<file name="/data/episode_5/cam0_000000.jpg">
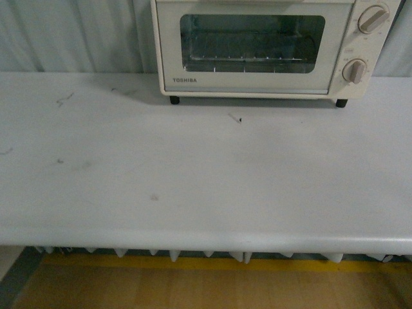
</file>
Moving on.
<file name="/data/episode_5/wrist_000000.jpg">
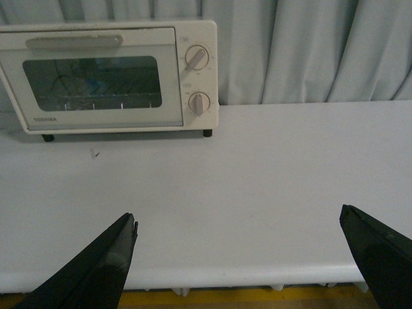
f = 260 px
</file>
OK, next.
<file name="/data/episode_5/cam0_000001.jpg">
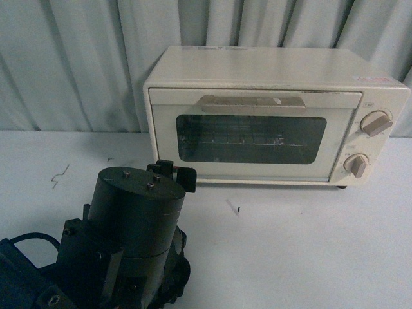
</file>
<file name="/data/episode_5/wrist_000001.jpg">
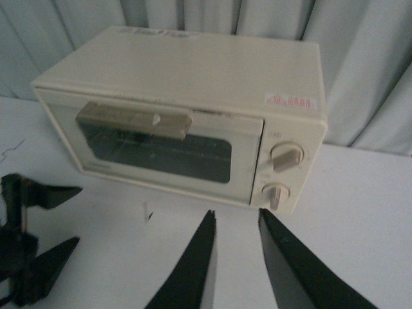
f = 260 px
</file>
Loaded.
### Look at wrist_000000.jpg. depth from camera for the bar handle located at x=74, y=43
Around 440 millimeters.

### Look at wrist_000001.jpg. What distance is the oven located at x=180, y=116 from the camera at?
The oven located at x=180, y=116 sits about 287 millimeters away.

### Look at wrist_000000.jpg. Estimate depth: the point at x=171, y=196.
Its depth is about 386 millimeters.

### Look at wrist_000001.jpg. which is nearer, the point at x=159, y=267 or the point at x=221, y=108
Closer: the point at x=221, y=108

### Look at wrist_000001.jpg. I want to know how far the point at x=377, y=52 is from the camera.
It's roughly 373 millimeters from the lens.

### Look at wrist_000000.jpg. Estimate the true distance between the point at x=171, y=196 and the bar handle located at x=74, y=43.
About 316 millimeters, straight-line.

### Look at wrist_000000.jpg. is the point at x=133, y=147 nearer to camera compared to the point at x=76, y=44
Nope

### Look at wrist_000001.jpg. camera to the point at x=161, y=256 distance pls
It's 369 millimeters away.

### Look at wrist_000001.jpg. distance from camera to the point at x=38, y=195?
Roughly 286 millimeters from the viewpoint.

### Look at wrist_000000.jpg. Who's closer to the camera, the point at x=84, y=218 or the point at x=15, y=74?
It's the point at x=84, y=218.

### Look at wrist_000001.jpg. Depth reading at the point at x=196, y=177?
376 millimeters or so.

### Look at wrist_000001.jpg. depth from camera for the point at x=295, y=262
It's about 69 millimeters away.

